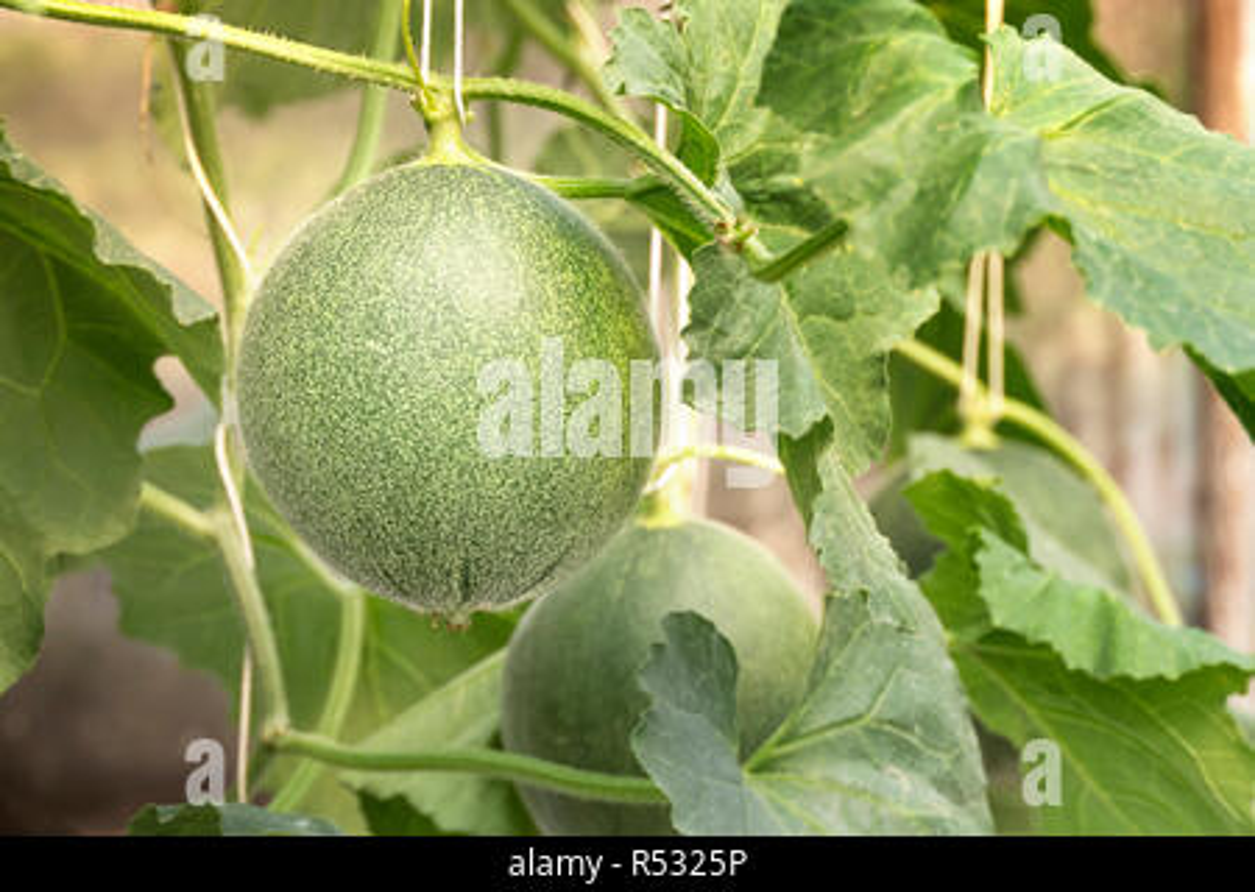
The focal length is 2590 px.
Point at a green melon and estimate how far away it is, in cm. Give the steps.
Position in the image: (422, 397)
Edges: (433, 163), (444, 614)
Span in the image = sqrt((444 - 433)^2 + (614 - 163)^2) = 451 px
True span: about 13.1 cm
Depth = focal length * true span / span in the image = 2590 * 13.1 / 451 = 75.2 cm
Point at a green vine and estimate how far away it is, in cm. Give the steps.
Position in the image: (478, 767)
Edges: (271, 740), (665, 795)
Span in the image = sqrt((665 - 271)^2 + (795 - 740)^2) = 398 px
True span: about 13.2 cm
Depth = focal length * true span / span in the image = 2590 * 13.2 / 398 = 85.9 cm
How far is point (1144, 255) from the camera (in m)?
0.720
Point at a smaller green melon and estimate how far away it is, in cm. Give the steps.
Position in the image: (617, 642)
Edges: (514, 751), (773, 558)
Span in the image = sqrt((773 - 514)^2 + (751 - 558)^2) = 323 px
True span: about 11.3 cm
Depth = focal length * true span / span in the image = 2590 * 11.3 / 323 = 90.6 cm
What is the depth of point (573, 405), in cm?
75.0
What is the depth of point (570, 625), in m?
0.908
